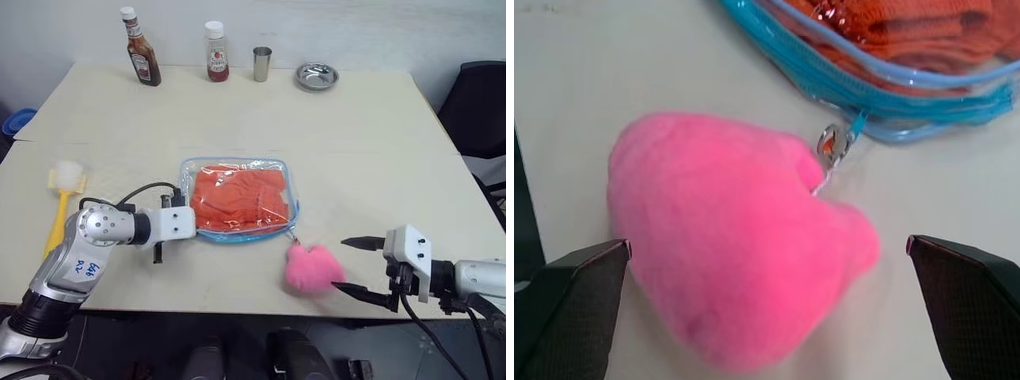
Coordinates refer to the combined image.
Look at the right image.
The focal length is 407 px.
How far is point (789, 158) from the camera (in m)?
0.136
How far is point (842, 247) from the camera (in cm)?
12.7
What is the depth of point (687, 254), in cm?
11.2
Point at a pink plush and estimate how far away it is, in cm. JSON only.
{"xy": [739, 241], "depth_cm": 10.9}
